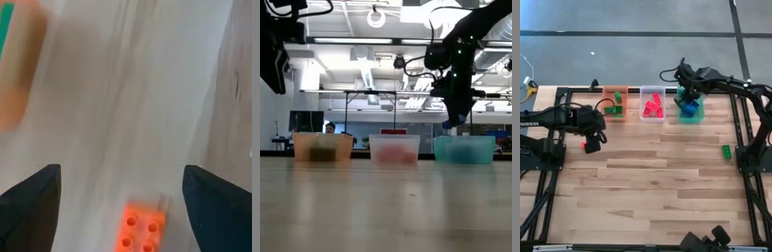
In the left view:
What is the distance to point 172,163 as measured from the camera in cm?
23.8

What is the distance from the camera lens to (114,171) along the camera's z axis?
24.3cm

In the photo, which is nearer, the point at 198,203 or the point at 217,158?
the point at 198,203

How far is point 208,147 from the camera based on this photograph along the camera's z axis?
23.6 centimetres

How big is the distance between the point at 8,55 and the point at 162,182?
14.7cm

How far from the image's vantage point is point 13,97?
22.2cm

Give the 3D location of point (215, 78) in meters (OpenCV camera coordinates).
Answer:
(0.068, -0.036, 0.237)

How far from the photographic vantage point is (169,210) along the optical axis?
23.7 cm

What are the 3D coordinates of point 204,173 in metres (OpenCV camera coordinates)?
(0.026, 0.016, 0.102)

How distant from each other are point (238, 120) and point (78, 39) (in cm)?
14.4

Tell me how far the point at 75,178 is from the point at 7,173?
6.2 cm

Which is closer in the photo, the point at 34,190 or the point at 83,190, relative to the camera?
the point at 34,190

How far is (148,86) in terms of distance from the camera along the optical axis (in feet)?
0.80

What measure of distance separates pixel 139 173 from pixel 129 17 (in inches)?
4.96

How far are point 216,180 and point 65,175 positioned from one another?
17.3cm

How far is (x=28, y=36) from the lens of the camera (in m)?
0.22

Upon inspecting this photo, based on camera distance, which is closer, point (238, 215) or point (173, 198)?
point (238, 215)

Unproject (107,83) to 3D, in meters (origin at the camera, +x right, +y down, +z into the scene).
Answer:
(-0.016, -0.035, 0.246)

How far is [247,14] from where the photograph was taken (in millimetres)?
236

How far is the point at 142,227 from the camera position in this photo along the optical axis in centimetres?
22.8

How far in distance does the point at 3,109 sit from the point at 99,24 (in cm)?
10.5
